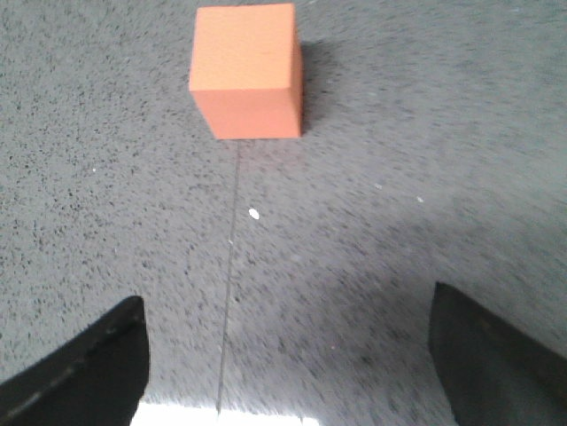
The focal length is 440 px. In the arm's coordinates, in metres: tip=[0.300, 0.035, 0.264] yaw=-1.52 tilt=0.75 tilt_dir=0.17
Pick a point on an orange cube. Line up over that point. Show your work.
Orange cube: at (246, 66)
Where the gripper would land: (321, 352)
Gap right in the image ≈ -0.032 m
Gap up in the image ≈ 0.158 m
Image right, in the arm's axes = (cos(yaw), sin(yaw)) = (cos(-1.52), sin(-1.52)) = (0.051, -0.999)
Image up, in the arm's axes = (-sin(yaw), cos(yaw)) = (0.999, 0.051)
Move = gap right × image right + gap up × image up = -0.032 × (0.051, -0.999) + 0.158 × (0.999, 0.051) = (0.156, 0.040) m
New position = tip + move = (0.300, 0.035) + (0.156, 0.040) = (0.456, 0.075) m
Distance to move = √(0.156² + 0.040²) = 0.161 m
Lined up before moving (within 0.02 m)? 0.161 ≥ 0.02, so no
